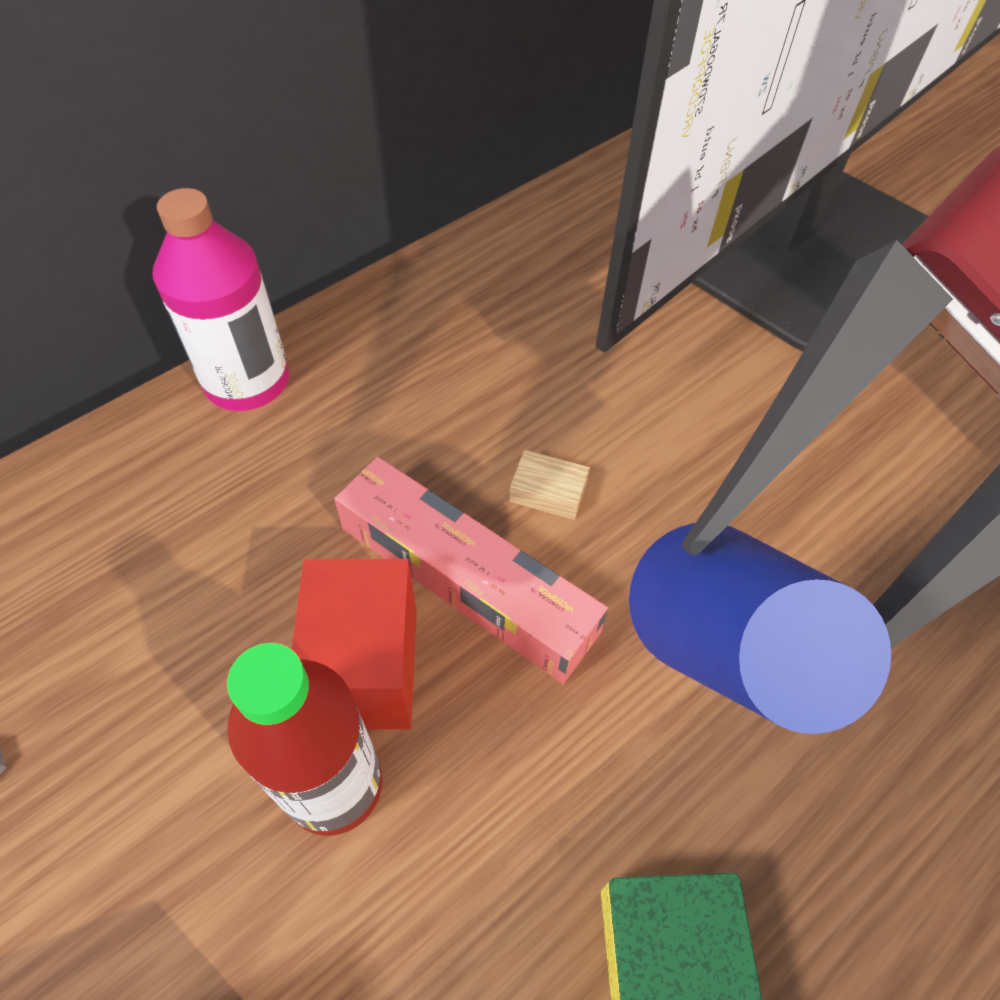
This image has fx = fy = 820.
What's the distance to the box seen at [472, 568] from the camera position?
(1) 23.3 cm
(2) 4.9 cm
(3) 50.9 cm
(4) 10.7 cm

3

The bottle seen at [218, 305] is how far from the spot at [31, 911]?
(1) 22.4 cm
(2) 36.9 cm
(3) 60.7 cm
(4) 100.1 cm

2

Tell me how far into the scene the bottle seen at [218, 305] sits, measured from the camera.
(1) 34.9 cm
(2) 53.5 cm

2

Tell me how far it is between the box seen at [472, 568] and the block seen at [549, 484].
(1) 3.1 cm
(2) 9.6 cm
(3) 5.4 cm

2

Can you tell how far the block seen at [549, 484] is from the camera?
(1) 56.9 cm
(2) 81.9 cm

1

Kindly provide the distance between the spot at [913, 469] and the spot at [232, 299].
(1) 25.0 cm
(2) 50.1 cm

2

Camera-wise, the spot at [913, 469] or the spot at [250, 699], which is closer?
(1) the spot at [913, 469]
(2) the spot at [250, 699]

2

